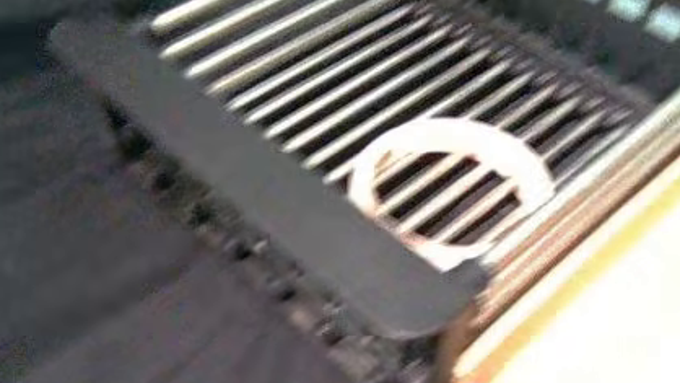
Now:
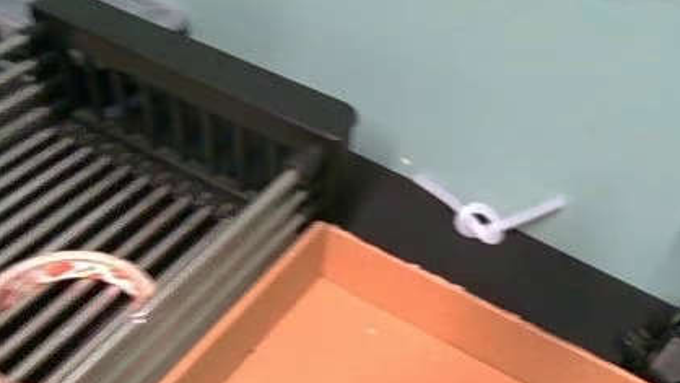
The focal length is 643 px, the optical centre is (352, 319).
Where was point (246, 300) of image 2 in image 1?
[654, 189]
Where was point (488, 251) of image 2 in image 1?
out of view
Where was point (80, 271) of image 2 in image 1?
[456, 141]
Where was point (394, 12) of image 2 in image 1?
out of view
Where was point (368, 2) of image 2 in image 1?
out of view
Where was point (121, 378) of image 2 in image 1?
[553, 239]
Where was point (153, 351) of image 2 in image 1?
[579, 219]
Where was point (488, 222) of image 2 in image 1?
out of view
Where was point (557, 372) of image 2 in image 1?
out of view
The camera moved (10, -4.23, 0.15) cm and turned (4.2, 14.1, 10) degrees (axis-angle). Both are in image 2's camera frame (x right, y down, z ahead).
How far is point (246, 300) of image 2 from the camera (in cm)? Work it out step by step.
Same point in image 1: (654, 189)
Lens distortion: small
Corrected for the turn = (654, 189) rotated by (-4.2, -14.1, -10) degrees = (455, 212)
Parallax in x = 455 - 246 = 209 px
Pixels from centre = 455 - 352 = 103 px
Depth = (focal length * move right - pixels from centre * move ahead) / parallax = (643 * 10 - 103 * 0.15) / 209 = (6430 - 15.45) / 209 = 6414.55 / 209 = 30.7 cm
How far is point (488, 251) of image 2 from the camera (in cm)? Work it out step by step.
Same point in image 1: out of view, so can't triangulate
Depth by eye ≈ 39.8 cm
